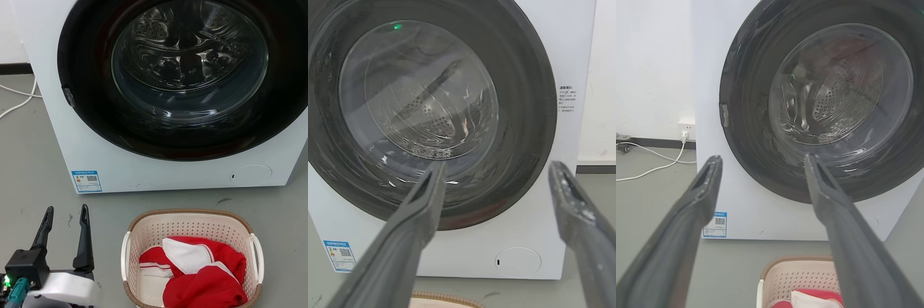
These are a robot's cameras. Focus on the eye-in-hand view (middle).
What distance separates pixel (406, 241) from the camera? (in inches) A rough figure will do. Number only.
3
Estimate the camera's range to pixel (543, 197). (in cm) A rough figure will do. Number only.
54
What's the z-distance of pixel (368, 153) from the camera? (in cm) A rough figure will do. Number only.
56
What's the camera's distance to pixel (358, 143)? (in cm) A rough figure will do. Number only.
55
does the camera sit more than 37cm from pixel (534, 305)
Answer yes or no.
Yes
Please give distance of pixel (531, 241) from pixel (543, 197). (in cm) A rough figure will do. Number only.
13
